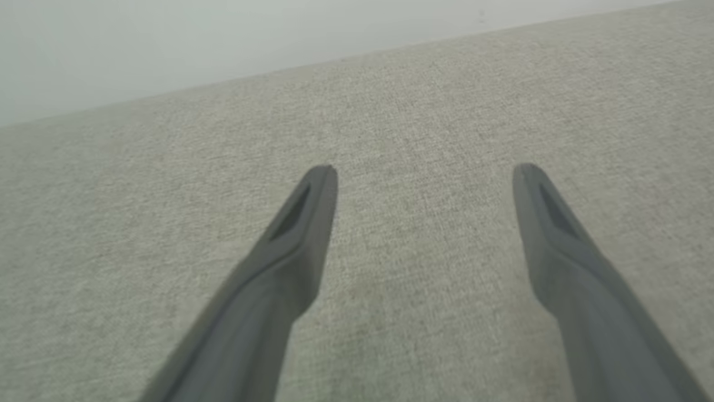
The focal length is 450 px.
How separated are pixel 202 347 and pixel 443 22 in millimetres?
495

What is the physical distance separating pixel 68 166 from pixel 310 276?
21.7cm

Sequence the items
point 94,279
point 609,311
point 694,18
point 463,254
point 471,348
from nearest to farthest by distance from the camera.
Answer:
point 609,311 < point 471,348 < point 463,254 < point 94,279 < point 694,18

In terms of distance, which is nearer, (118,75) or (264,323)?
(264,323)

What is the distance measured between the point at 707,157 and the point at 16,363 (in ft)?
0.827

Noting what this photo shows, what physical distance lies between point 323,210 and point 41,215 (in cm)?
17.9

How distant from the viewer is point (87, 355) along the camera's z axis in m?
0.154

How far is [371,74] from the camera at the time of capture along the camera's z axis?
0.282 m

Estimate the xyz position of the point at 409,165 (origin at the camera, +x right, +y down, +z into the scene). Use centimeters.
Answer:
(2.3, -1.5, 19.1)

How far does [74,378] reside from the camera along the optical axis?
5.87 inches

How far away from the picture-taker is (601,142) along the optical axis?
17.6 centimetres

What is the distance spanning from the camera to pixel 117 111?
0.314 meters

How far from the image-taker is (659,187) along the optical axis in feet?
0.492

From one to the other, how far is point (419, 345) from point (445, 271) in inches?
1.04

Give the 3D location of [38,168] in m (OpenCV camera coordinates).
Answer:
(-0.165, -0.018, 0.261)

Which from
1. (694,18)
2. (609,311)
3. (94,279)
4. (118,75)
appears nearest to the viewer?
(609,311)

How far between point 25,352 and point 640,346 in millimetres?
177

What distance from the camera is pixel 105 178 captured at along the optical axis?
0.236 metres

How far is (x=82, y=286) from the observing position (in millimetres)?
178

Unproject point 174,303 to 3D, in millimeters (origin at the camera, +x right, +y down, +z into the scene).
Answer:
(-58, 33, 162)

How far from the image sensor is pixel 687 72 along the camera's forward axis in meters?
0.204

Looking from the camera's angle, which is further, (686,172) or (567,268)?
(686,172)

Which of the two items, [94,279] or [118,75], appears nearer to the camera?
[94,279]
